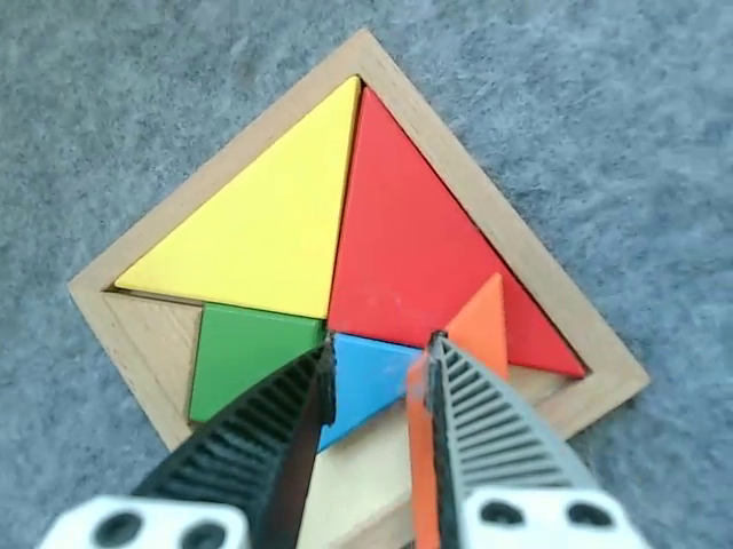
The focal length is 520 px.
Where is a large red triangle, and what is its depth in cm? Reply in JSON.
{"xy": [412, 229], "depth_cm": 13.8}
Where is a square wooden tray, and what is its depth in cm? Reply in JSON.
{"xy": [147, 342], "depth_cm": 15.5}
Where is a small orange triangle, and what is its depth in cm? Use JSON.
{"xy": [481, 325], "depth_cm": 13.1}
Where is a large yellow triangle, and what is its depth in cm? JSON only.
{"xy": [258, 219], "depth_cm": 14.7}
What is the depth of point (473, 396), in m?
0.103
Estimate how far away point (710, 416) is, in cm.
13.2
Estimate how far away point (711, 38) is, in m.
0.130
